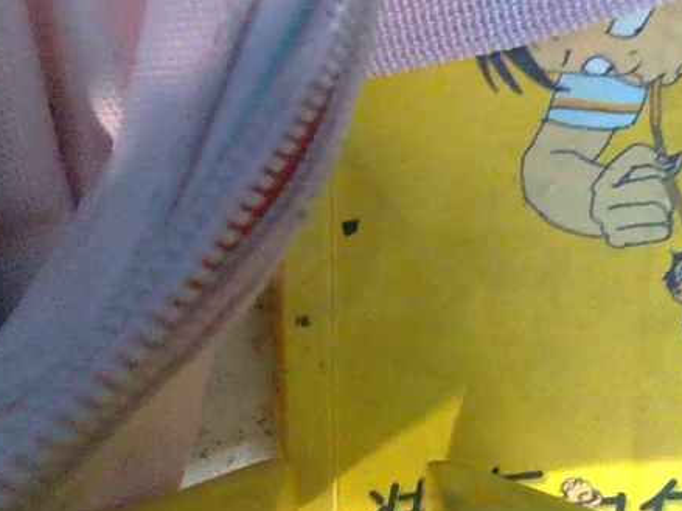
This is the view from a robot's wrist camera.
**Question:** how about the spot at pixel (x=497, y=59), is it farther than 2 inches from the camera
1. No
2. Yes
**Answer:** 2

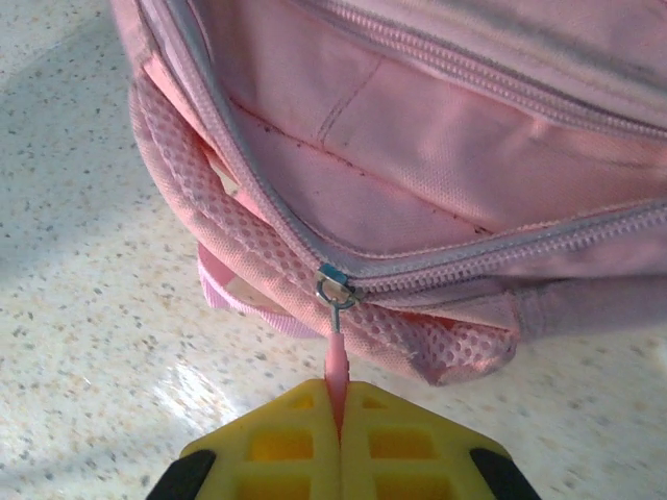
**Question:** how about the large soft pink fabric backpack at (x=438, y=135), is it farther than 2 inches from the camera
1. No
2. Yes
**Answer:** 2

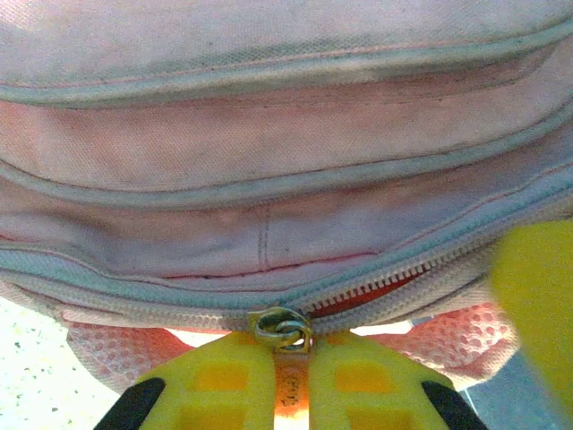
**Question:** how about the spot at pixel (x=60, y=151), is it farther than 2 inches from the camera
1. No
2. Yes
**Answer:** 2

